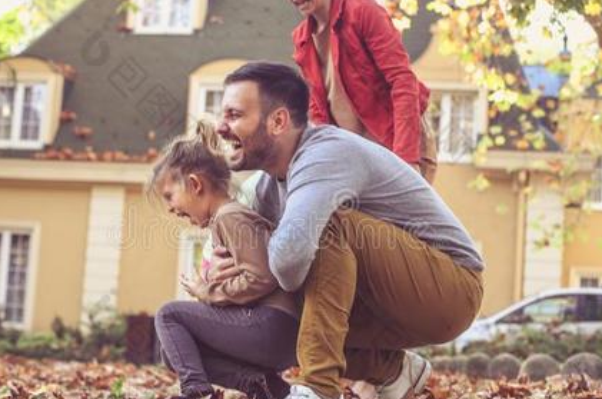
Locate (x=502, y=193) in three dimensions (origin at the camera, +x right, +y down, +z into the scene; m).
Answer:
(3.79, -0.11, 19.06)

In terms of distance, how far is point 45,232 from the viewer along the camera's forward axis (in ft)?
65.2

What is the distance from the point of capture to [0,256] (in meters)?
20.1

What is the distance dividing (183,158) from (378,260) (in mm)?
948

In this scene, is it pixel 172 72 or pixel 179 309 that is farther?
pixel 172 72

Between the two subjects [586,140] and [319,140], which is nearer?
[319,140]

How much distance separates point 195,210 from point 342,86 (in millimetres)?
1267

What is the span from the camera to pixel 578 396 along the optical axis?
16.6 ft

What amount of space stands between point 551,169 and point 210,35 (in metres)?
7.58

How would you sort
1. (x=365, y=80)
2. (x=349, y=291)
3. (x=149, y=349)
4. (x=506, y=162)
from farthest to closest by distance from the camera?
1. (x=506, y=162)
2. (x=149, y=349)
3. (x=365, y=80)
4. (x=349, y=291)

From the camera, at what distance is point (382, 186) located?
13.2 ft

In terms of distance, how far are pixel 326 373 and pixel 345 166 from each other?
2.61 feet

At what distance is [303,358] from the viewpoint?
3790 millimetres

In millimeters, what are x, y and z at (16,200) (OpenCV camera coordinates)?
(-5686, 27, 19971)

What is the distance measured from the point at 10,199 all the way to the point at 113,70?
11.1 ft

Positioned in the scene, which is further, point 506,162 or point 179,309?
point 506,162

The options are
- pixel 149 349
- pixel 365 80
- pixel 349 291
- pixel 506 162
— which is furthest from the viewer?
pixel 506 162

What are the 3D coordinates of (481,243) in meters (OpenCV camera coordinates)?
(3.36, 0.83, 18.89)

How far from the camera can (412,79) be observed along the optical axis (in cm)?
497

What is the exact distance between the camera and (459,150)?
62.8 feet

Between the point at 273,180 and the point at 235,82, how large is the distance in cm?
49

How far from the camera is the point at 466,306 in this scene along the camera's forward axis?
13.8ft

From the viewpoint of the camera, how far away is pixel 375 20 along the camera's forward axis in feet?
16.5
